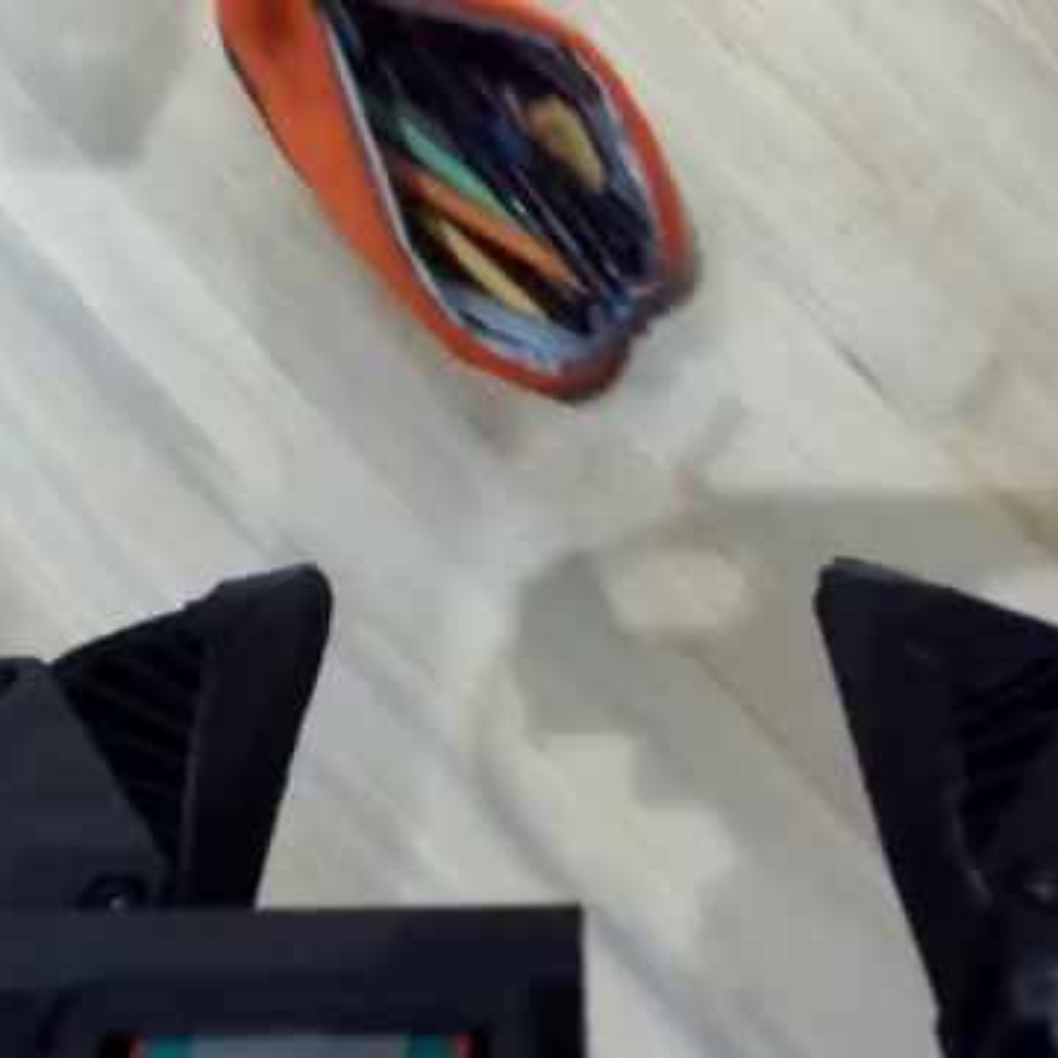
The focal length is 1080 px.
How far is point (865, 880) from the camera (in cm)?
44.9
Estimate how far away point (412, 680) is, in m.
0.472
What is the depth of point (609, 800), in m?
0.462
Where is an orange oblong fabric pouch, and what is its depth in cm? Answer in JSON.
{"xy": [451, 113], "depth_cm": 42.5}
